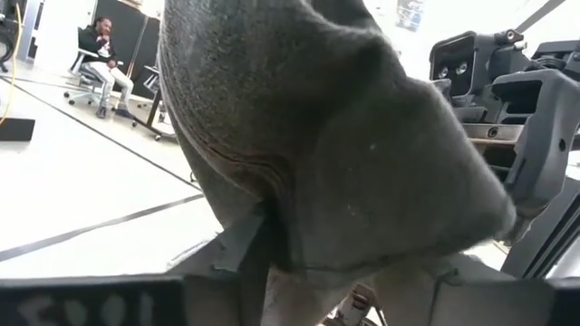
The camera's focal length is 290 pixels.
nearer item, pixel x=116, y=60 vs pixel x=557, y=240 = pixel x=557, y=240
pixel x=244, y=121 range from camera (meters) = 0.09
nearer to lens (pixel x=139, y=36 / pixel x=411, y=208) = pixel x=411, y=208
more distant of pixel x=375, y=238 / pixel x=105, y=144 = pixel x=105, y=144
